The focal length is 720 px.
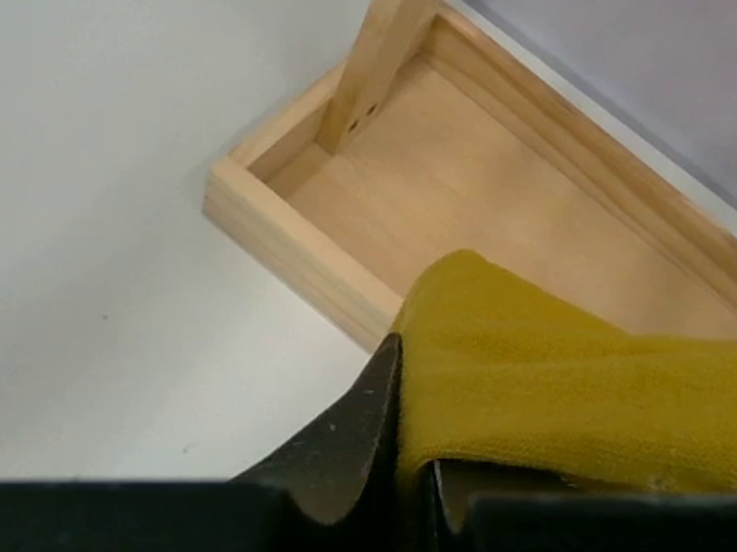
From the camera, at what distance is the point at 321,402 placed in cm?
42.1

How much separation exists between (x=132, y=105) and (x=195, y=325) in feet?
0.511

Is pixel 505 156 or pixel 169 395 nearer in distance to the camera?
pixel 169 395

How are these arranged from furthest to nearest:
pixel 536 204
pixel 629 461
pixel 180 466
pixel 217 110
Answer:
pixel 536 204 → pixel 217 110 → pixel 180 466 → pixel 629 461

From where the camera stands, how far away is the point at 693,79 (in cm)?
57.2

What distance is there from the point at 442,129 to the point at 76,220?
258 millimetres

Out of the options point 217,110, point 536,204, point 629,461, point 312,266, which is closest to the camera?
point 629,461

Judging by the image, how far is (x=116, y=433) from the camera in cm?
38.3

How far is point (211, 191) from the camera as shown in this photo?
0.423 metres

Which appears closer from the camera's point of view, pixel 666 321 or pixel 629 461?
pixel 629 461

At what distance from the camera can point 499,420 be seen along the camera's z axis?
9.3 cm

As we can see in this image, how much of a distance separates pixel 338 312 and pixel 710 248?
0.933 feet

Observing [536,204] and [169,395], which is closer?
[169,395]

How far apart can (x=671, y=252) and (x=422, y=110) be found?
21.9 cm

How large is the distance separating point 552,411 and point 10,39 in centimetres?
47.9

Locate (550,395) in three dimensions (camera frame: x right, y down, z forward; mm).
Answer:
(25, 16, 97)

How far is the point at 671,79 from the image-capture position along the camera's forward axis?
1.912ft

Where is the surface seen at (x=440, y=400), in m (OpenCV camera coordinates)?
(0.011, 0.018, 0.106)

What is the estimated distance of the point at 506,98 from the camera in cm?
53.1

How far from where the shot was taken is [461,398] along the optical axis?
4.04 inches

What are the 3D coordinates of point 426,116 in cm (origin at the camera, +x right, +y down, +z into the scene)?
(4.4, -11.9, 53.1)

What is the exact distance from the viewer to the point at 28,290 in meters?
0.402

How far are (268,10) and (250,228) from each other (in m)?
0.206
